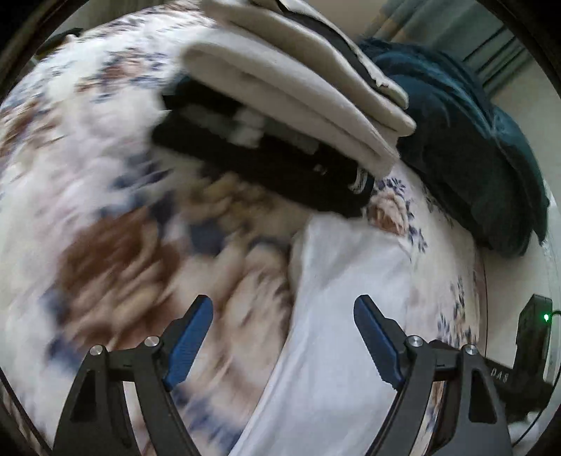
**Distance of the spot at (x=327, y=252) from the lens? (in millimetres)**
252 mm

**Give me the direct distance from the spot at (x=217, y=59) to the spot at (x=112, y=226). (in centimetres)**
18.3 cm

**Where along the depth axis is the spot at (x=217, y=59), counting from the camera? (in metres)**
0.140 m

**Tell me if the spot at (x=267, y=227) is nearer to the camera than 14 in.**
yes

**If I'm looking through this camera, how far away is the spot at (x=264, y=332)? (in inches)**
7.3 in

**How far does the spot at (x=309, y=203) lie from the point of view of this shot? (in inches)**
10.2 in

